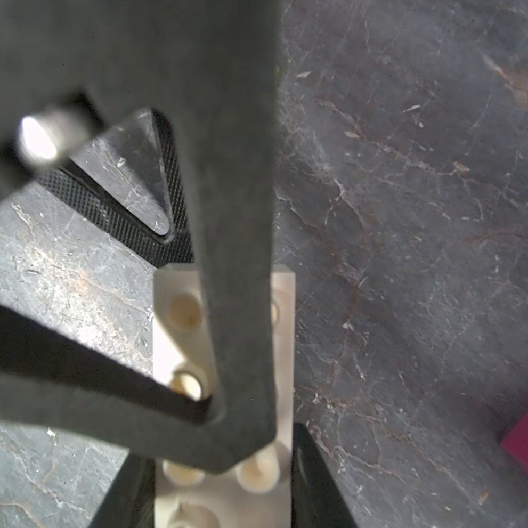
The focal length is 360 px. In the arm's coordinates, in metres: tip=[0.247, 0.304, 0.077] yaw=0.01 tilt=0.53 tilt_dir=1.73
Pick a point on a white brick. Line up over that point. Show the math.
White brick: pixel (225, 526)
Going straight down, the gripper lands at: (215, 462)
Offset right in the image ≈ 0.003 m
Offset up in the image ≈ -0.007 m
Image right, in the arm's axes = (cos(yaw), sin(yaw)) = (cos(0.01), sin(0.01)) = (1.000, 0.010)
Image up, in the arm's axes = (-sin(yaw), cos(yaw)) = (-0.010, 1.000)
Move = offset right × image right + offset up × image up = 0.003 × (1.000, 0.010) + (-0.007) × (-0.010, 1.000) = (0.003, -0.007) m
Goal = tip + move = (0.247, 0.304) + (0.003, -0.007) = (0.250, 0.297) m
Length of the move = √(0.003² + (-0.007)²) = 0.008 m
Lined up to begin with (within 0.02 m)? 0.008 < 0.02, so yes
